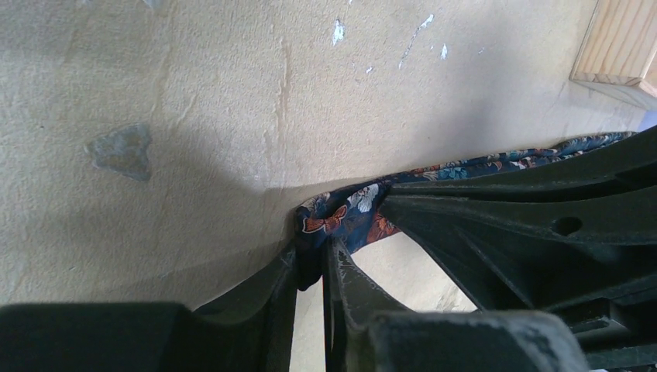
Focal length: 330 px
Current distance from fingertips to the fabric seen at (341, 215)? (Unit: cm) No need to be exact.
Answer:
2 centimetres.
